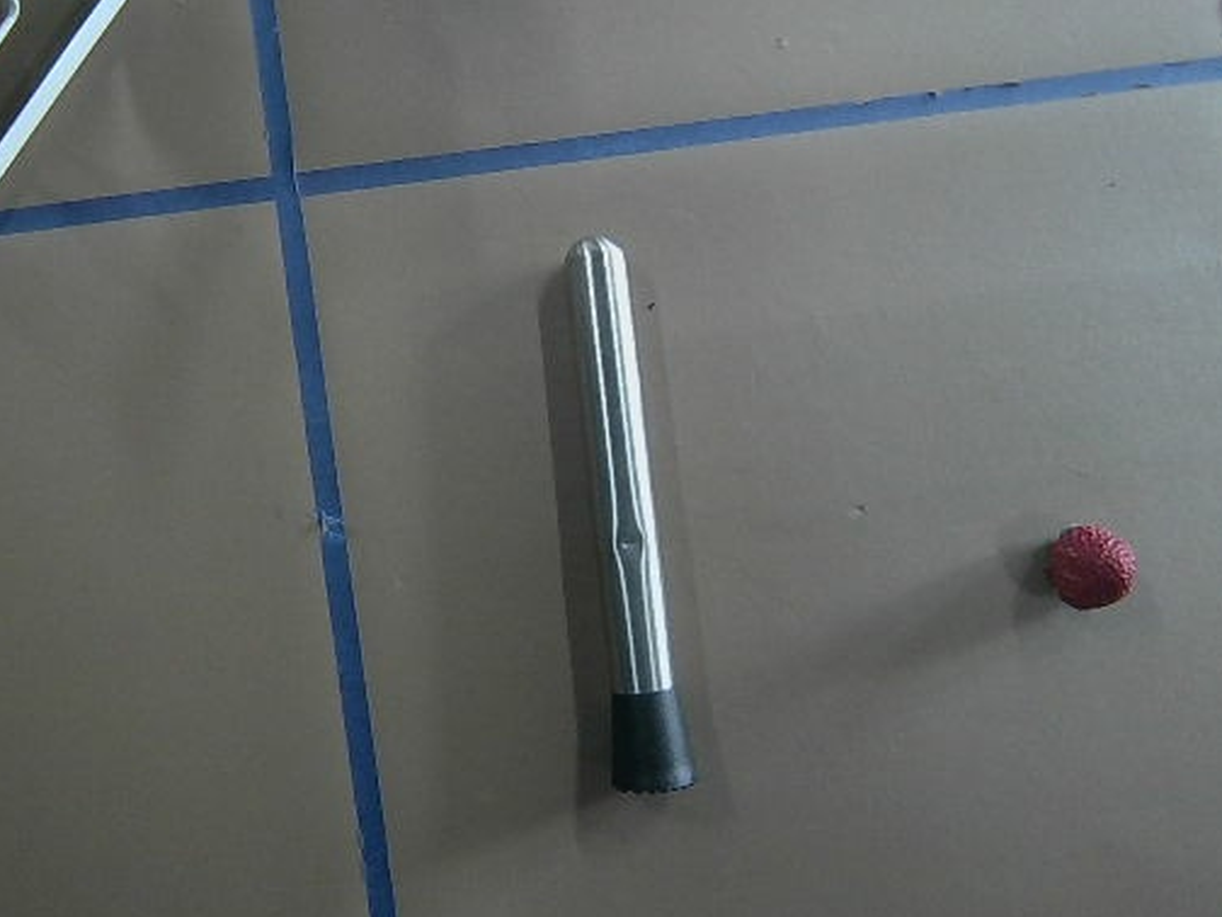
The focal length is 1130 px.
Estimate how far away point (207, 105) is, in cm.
44.5
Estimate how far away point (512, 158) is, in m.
0.45
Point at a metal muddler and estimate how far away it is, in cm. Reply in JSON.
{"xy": [651, 748], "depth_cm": 41.1}
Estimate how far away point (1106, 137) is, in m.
0.47
